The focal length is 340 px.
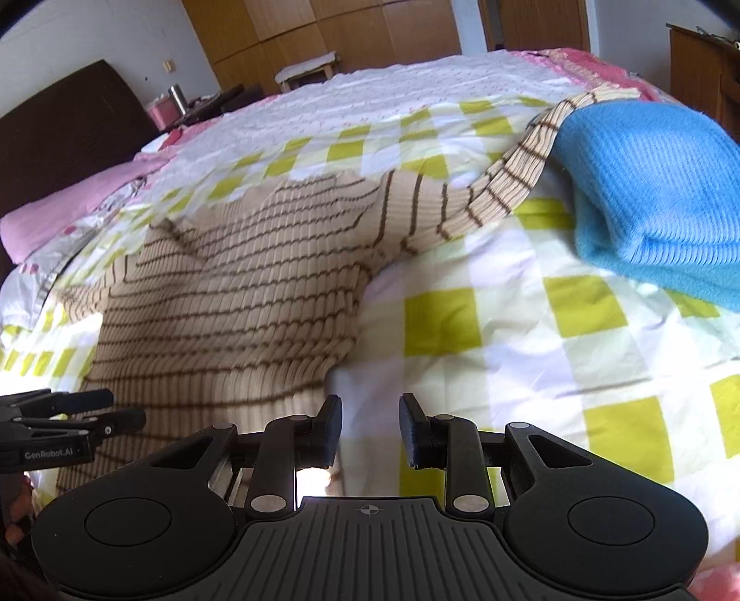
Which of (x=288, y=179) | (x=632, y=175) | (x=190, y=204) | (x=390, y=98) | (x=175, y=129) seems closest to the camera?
(x=632, y=175)

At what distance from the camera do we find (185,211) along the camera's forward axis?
522mm

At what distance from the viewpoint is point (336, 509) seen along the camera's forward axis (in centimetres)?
5.6

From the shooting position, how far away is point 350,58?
1.75 meters

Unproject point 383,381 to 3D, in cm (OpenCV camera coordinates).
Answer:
(0.9, 4.1, 23.2)

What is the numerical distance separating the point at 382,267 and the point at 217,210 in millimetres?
303

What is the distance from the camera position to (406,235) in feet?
0.99

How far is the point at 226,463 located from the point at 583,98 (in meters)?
0.35

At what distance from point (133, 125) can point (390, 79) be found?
1.24 m

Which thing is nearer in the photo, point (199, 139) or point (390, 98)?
point (390, 98)

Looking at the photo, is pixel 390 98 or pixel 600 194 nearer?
pixel 600 194

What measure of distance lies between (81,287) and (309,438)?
2.139 feet

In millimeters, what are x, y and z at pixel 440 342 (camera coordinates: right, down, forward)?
(49, 15, 238)

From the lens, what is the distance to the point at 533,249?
259mm

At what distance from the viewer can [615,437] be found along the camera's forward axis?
0.507ft

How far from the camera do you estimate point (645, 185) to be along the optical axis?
0.521ft

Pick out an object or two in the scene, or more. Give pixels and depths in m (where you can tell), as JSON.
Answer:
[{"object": "folded blue knit garment", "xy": [648, 194], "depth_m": 0.157}, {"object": "dark headboard", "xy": [69, 115]}]

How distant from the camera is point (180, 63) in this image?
151.1 cm
